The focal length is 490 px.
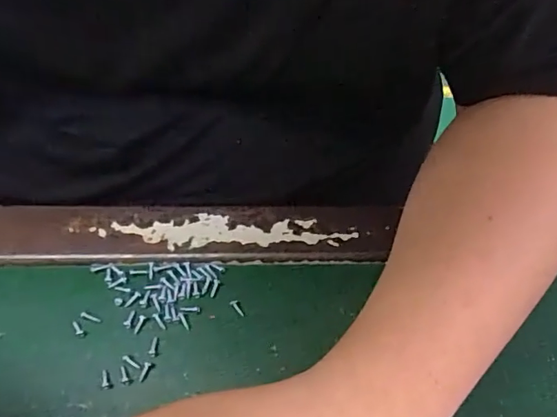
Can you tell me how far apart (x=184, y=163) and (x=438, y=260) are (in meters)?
0.164

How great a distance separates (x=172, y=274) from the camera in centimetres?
28.3

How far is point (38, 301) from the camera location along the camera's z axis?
0.285 metres

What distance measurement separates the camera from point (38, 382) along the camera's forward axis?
0.256 m

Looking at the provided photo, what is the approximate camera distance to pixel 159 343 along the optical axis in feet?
0.859

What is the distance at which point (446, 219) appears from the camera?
0.220 metres

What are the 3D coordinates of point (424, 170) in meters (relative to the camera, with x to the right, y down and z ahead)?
(0.082, -0.021, 0.269)

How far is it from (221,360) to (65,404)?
73 mm

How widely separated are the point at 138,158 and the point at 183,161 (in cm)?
2.6

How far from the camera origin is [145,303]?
0.901 ft

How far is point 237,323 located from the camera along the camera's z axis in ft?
0.865

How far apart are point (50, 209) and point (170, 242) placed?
0.075 m

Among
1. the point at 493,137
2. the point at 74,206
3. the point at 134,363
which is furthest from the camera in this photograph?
the point at 74,206

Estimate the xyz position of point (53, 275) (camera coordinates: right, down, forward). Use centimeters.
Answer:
(-11.9, 3.8, 29.2)

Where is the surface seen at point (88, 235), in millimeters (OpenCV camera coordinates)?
(-104, 17, 302)

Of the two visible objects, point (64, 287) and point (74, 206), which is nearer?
point (64, 287)

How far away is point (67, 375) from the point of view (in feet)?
0.844

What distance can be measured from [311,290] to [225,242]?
0.189 feet

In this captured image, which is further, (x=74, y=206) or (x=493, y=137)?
(x=74, y=206)

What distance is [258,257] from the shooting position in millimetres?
284

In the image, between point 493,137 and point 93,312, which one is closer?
point 493,137

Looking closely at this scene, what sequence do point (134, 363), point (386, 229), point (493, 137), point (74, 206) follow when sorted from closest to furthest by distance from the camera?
point (493, 137) < point (134, 363) < point (386, 229) < point (74, 206)

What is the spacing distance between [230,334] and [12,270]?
5.02 inches
